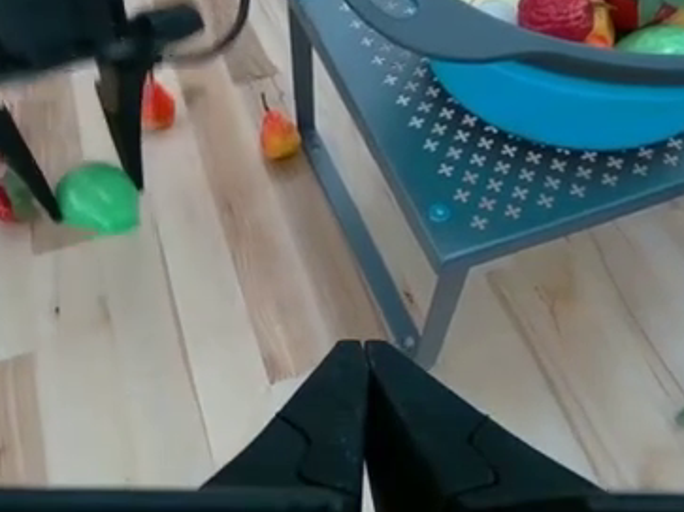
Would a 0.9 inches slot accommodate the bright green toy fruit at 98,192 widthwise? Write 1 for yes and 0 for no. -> 0
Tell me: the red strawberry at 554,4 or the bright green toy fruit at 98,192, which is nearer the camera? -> red strawberry
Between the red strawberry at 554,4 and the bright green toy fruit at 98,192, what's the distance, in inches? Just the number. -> 9.5
